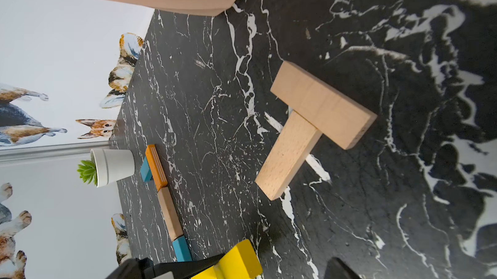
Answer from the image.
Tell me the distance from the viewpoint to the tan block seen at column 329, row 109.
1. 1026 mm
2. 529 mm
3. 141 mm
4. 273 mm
3.
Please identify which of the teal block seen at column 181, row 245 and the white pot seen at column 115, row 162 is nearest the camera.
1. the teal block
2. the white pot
1.
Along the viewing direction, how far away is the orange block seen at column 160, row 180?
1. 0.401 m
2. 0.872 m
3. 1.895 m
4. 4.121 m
1.
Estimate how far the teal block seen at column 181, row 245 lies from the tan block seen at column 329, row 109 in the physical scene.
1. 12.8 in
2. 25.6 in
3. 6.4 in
1.
